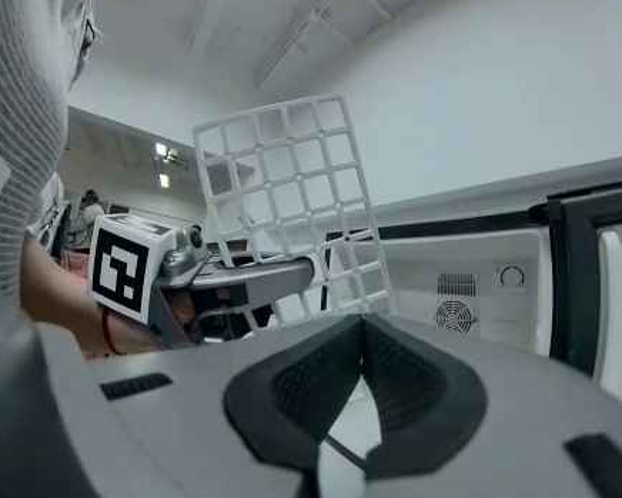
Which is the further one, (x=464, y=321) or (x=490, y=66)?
(x=490, y=66)

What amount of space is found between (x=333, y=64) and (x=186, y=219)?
396.3cm

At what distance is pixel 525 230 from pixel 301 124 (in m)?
2.171

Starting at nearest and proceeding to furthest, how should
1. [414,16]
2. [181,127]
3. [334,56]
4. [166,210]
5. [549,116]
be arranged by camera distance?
[549,116] < [414,16] < [334,56] < [181,127] < [166,210]

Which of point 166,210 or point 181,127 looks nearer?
point 181,127

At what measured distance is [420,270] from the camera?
0.482 metres

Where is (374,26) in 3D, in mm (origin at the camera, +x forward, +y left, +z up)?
(1142, -430, 1815)

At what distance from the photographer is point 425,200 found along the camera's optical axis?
33.51 inches

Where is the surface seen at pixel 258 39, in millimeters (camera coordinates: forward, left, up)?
(1601, 659, 2075)

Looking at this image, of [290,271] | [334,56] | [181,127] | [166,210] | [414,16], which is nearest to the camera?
[290,271]

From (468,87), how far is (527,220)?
95.4 centimetres

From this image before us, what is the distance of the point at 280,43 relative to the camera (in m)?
1.609

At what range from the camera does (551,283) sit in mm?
137

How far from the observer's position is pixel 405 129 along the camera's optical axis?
3.039 ft

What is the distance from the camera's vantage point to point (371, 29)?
1178 millimetres

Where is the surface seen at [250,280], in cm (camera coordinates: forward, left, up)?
(18.1, 5.0, -2.6)

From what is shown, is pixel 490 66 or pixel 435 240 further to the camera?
pixel 490 66

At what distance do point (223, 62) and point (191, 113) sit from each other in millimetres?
789

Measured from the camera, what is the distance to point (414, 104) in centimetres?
88.0

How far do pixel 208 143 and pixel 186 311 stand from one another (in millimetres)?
2354

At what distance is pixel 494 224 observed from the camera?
0.198 meters

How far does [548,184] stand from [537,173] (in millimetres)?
94

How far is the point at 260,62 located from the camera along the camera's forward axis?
1.923 metres
